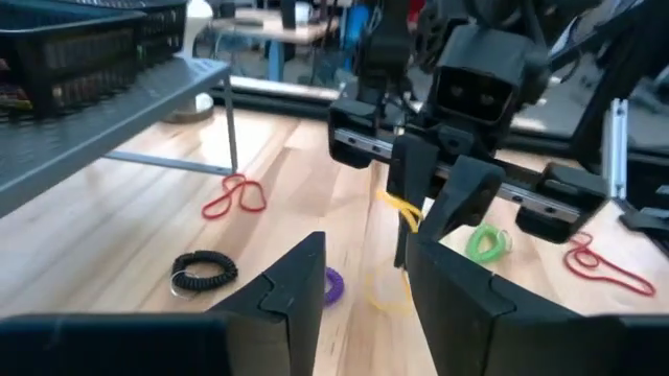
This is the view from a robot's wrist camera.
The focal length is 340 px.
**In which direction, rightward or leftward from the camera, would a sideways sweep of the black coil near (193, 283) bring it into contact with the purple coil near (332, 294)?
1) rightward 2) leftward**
1

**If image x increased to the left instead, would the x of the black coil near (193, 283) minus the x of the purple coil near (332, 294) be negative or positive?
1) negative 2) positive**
2

